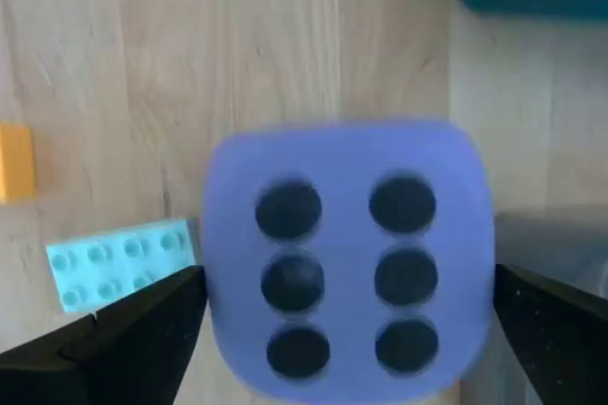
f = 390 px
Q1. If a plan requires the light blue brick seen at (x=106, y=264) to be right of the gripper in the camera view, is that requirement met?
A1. No

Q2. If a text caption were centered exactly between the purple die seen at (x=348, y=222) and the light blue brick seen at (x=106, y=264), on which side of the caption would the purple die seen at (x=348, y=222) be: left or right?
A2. Right

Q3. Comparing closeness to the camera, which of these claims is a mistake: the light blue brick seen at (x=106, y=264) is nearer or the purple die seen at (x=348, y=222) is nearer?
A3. The light blue brick is nearer

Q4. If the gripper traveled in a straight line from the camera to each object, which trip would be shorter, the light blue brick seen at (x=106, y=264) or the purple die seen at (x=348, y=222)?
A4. The purple die

